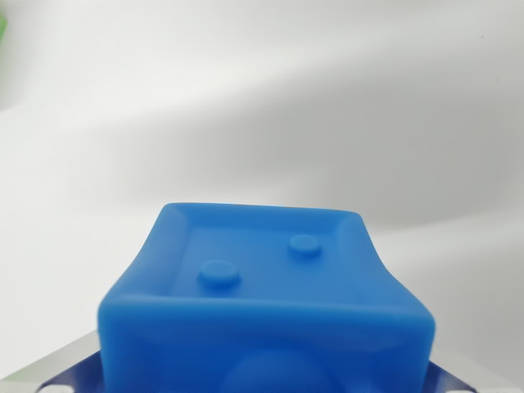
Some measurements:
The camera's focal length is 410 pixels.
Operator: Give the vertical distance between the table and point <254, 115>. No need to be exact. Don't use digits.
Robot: Zero centimetres.
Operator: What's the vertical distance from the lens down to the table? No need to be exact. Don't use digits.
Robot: Twenty centimetres.
